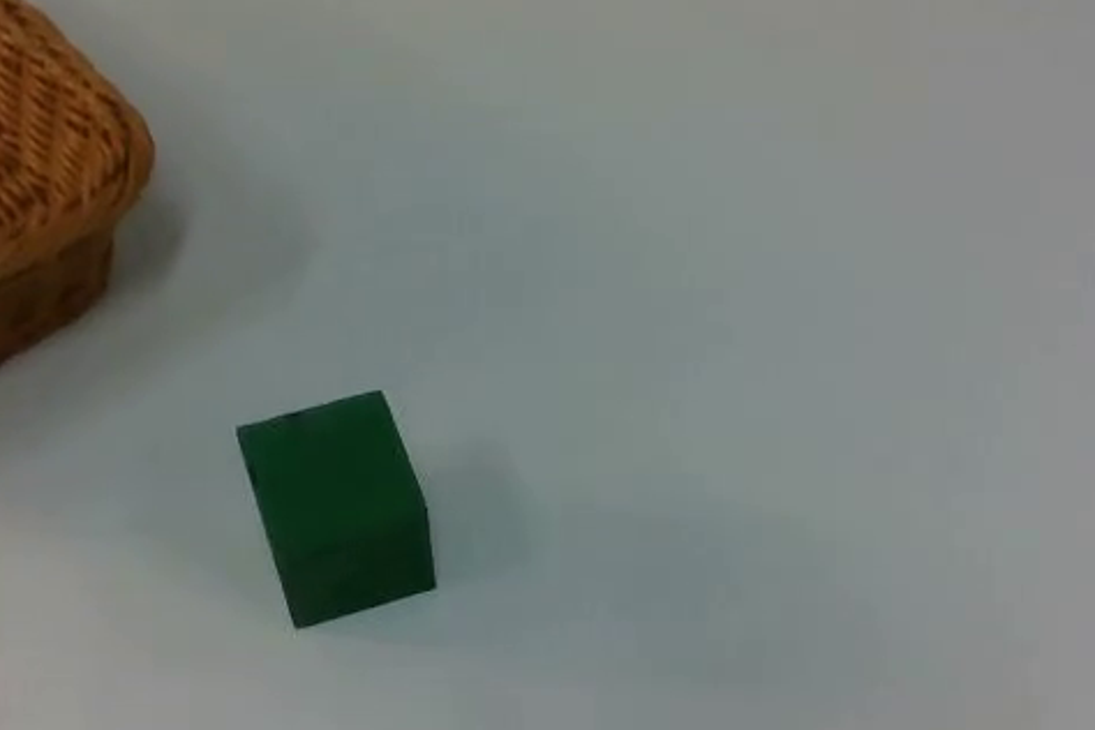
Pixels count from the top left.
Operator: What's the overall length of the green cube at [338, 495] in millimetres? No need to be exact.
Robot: ~66 millimeters
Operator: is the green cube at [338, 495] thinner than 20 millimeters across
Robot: no
